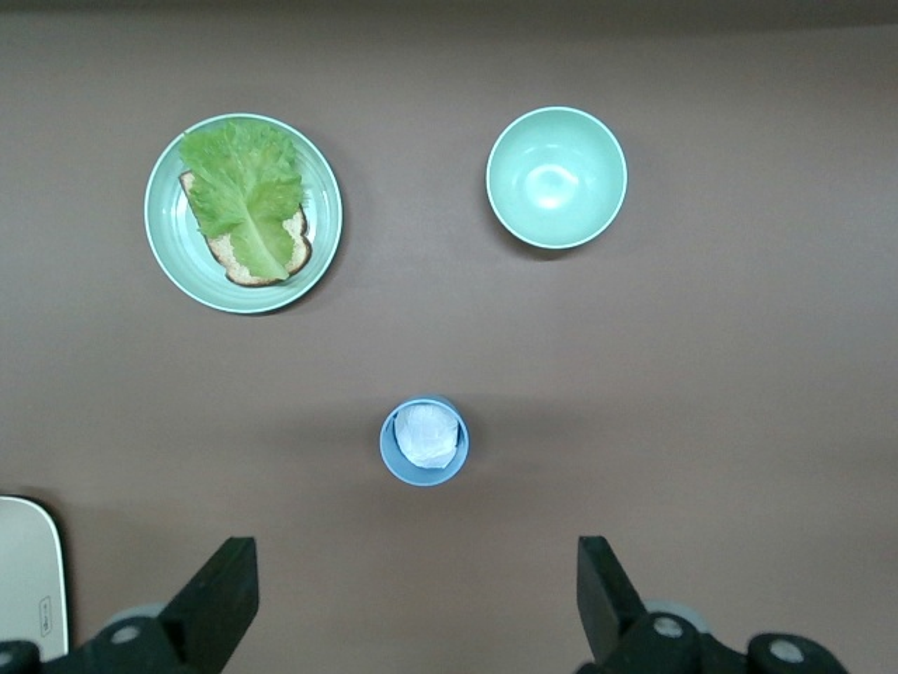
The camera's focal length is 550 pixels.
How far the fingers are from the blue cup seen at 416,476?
approximately 0.380 m
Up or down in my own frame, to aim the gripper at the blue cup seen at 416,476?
down
